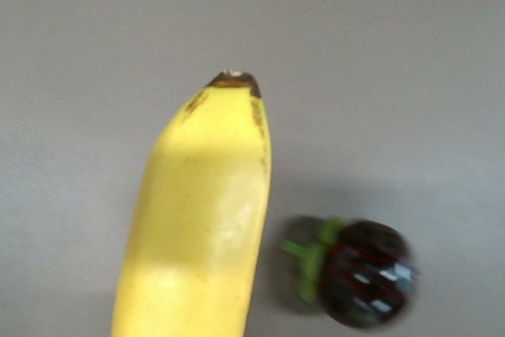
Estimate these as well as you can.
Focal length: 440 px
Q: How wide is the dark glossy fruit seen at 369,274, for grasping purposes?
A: Best guess: 2.0 inches.
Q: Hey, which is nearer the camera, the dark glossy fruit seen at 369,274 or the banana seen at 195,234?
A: I'd say the banana.
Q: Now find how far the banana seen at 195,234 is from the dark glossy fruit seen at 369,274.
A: Around 6.1 inches.
